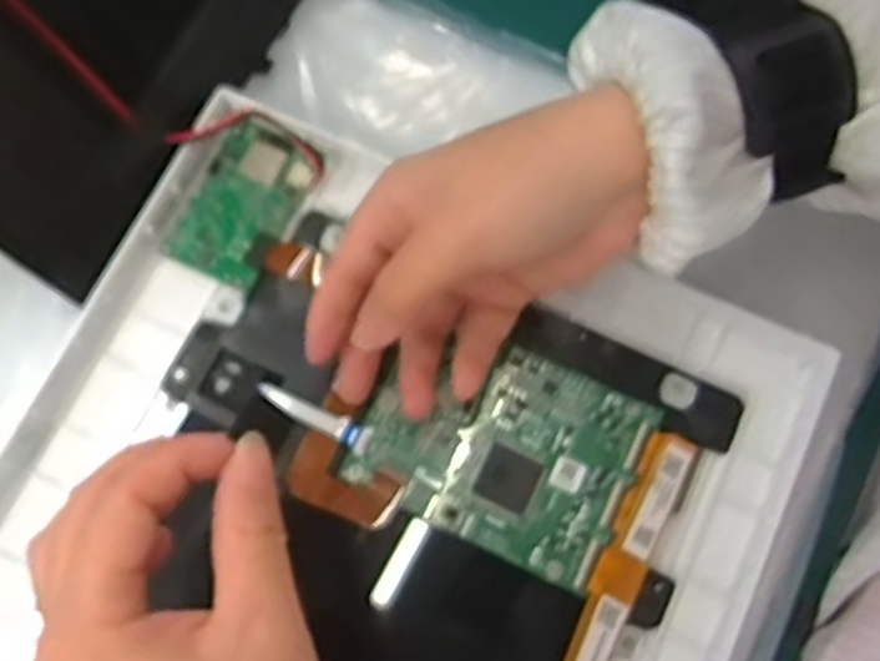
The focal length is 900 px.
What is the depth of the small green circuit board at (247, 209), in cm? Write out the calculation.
Opposite edges: (284, 127), (203, 273)
True size: about 6.5 cm
Apparent size = sqrt((284 - 203)^2 + (273 - 127)^2) = 167 px
Depth = focal length * true size / apparent size = 900 * 6.5 / 167 = 35.0 cm
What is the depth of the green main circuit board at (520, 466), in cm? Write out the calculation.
Opposite edges: (380, 380), (622, 498)
True size: about 9.5 cm
Apparent size = sqrt((622 - 380)^2 + (498 - 380)^2) = 269 px
Depth = focal length * true size / apparent size = 900 * 9.5 / 269 = 31.8 cm
